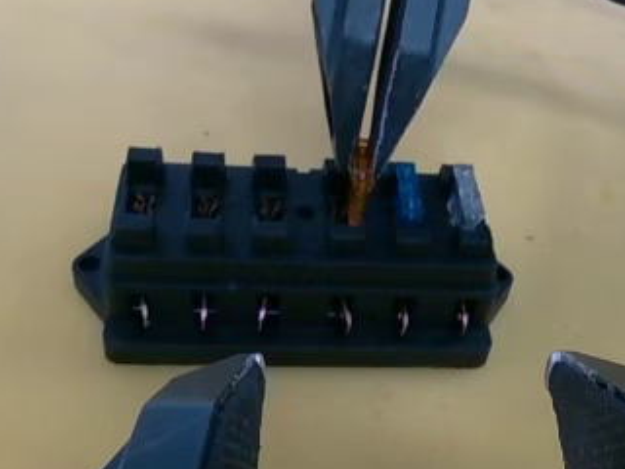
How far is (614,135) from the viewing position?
0.27 metres

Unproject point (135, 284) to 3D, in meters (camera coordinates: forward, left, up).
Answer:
(0.179, 0.041, -0.011)

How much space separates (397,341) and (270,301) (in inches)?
1.27

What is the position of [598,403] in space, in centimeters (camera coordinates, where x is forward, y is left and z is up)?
(8.2, -3.2, -1.8)

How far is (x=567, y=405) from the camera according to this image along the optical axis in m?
0.10

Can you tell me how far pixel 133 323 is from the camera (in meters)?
0.18

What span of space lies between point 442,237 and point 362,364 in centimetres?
3.7

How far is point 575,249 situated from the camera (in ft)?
0.74

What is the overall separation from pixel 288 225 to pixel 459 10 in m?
0.06

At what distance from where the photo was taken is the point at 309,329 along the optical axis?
7.30 inches

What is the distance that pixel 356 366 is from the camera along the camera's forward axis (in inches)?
7.51

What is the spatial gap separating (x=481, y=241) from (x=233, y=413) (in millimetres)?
116

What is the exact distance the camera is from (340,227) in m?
0.18

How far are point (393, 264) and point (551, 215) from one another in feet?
0.26

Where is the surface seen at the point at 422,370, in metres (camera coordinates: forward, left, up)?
(0.192, -0.028, -0.034)

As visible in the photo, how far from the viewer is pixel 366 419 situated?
18.3 centimetres

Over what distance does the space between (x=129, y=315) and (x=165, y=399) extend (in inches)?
4.39

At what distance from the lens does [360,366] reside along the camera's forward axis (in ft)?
0.63
